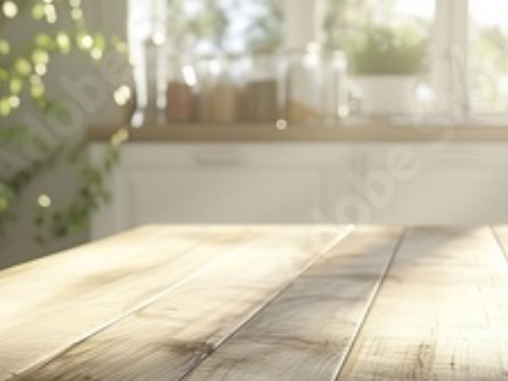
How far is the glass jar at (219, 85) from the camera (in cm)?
410.5
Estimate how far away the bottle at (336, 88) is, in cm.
423.8
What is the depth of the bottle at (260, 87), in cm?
412.5
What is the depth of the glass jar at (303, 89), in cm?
411.7
